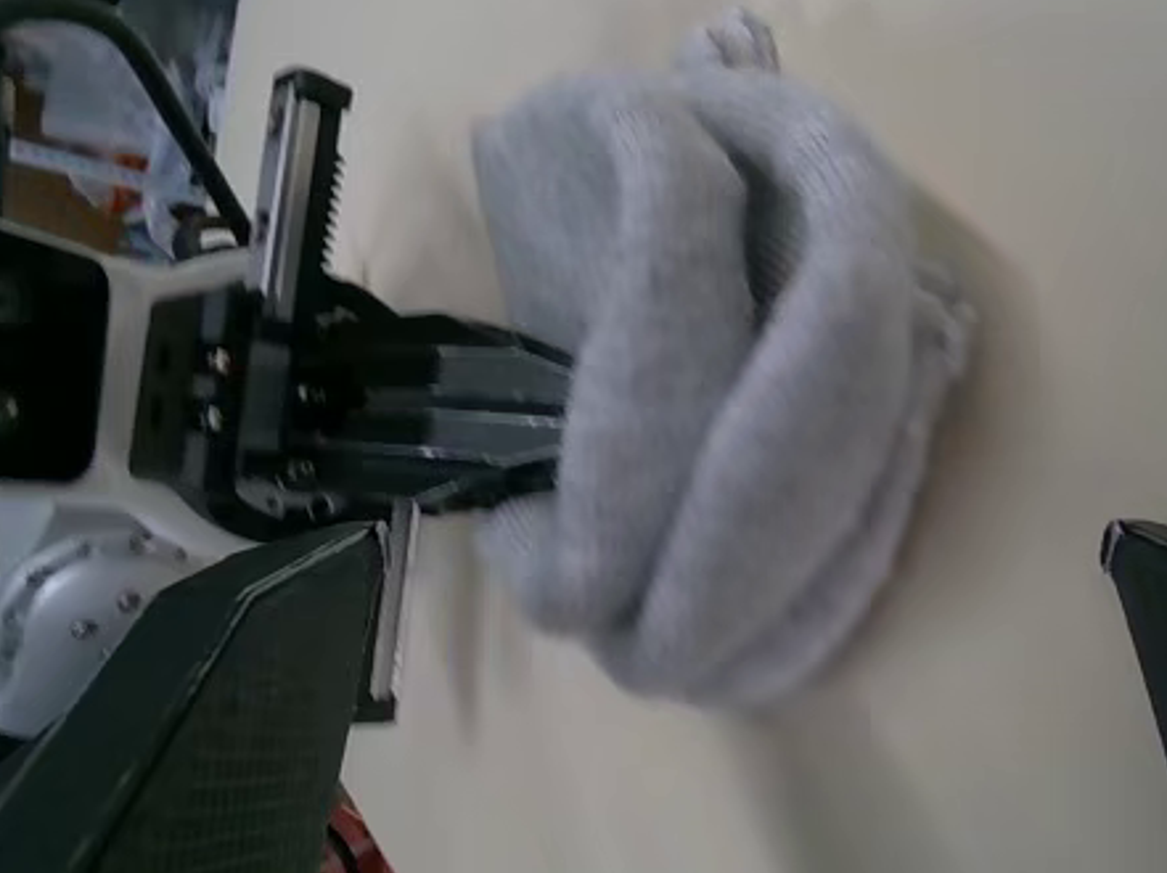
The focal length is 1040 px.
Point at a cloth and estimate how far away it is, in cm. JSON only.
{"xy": [705, 231], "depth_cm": 11.3}
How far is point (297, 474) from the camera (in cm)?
19.3
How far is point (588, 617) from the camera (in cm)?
12.6
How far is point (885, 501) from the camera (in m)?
0.126
